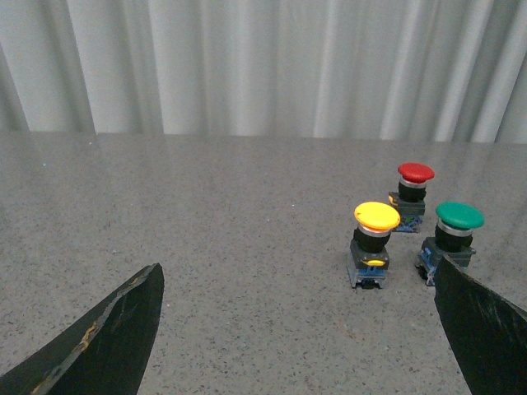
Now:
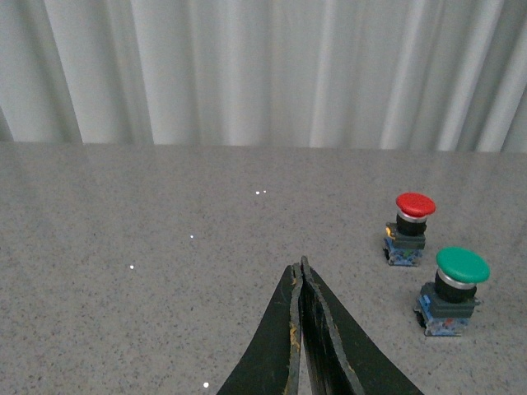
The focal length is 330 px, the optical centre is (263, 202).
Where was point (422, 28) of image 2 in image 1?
[419, 23]
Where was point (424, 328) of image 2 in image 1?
[425, 279]
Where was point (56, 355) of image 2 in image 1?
[88, 299]
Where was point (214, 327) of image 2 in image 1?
[232, 279]
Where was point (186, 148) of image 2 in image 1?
[195, 138]
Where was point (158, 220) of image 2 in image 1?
[173, 196]
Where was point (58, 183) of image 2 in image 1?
[74, 165]
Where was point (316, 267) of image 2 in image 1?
[324, 232]
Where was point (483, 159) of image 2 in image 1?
[478, 148]
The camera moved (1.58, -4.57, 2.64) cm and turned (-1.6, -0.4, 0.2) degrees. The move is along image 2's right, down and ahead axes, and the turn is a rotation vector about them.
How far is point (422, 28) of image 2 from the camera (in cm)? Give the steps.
Same point in image 1: (419, 23)
Lens distortion: small
With the camera's turn undone = (419, 23) rotated by (1.6, 0.4, -0.2) degrees = (424, 10)
Parallax in y = 10 - 28 = -18 px
Pixels from centre = 10 - 202 = -192 px
Depth = (focal length · move down - pixels from centre · move ahead) / parallax = (330 · (-4.57) - (-192) · 2.64) / (-18) = (-1508.1 - (-506.88)) / (-18) = -1001.22 / (-18) = 55.6 cm
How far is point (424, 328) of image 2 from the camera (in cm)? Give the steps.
Same point in image 1: (425, 279)
Lens distortion: small
With the camera's turn undone = (425, 279) rotated by (1.6, 0.4, -0.2) degrees = (427, 269)
Parallax in y = 269 - 328 = -59 px
Pixels from centre = 269 - 202 = 67 px
Depth = (focal length · move down - pixels from centre · move ahead) / parallax = (330 · (-4.57) - 67 · 2.64) / (-59) = (-1508.1 - 176.88) / (-59) = -1684.98 / (-59) = 28.6 cm
